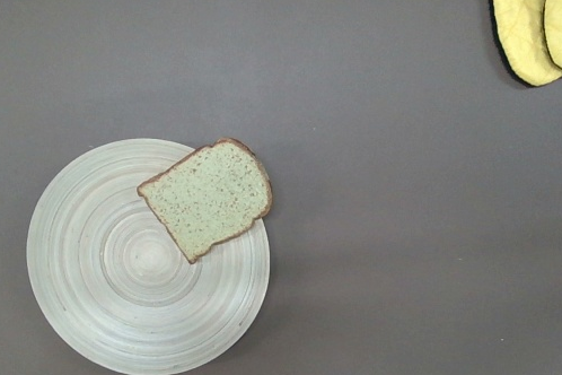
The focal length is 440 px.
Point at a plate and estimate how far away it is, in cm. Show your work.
Location: (117, 290)
Opposite edges: (59, 173), (228, 348)
Span in pixels = sqrt((228 - 59)^2 + (348 - 173)^2) = 243 px
Real span ≈ 30.1 cm
Depth = focal length * real span / span in pixels = 440 * 30.1 / 243 = 54.5 cm
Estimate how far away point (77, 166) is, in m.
0.525
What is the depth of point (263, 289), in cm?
54.4
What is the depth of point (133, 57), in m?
0.532
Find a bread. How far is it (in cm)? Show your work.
Location: (213, 194)
Opposite edges: (186, 157), (235, 236)
Span in pixels = sqrt((235 - 186)^2 + (236 - 157)^2) = 93 px
Real span ≈ 10.9 cm
Depth = focal length * real span / span in pixels = 440 * 10.9 / 93 = 51.6 cm
